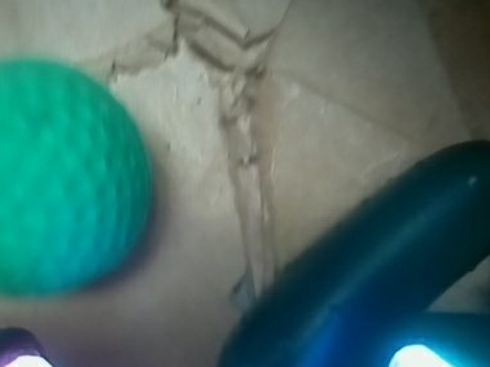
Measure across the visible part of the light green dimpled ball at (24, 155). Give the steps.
Real size: about 3.7 cm
Endpoints: (24, 59), (24, 295)
Size in the image = 295 - 59 = 236 px
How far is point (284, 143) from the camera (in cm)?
9.2
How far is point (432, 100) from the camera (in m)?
0.093
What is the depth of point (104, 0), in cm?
9.2
